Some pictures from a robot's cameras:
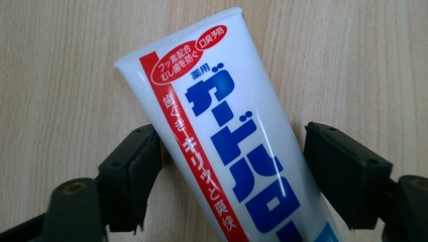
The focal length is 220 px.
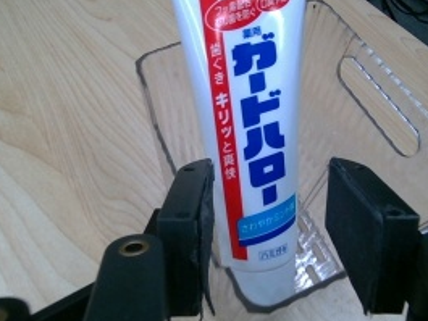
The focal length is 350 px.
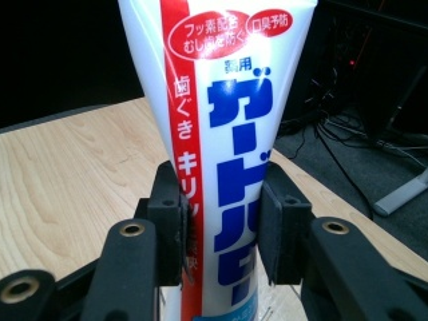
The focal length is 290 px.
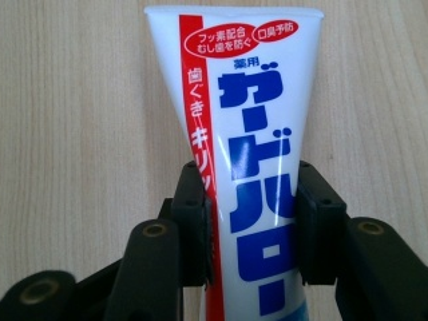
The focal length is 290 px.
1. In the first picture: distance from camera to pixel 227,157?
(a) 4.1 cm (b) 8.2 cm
b
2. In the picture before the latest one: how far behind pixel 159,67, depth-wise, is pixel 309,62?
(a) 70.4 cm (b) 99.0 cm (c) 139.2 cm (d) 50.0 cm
c
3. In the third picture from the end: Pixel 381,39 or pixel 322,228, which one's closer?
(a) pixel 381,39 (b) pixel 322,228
b
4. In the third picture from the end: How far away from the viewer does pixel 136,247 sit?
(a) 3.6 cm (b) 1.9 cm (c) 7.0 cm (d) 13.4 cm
c
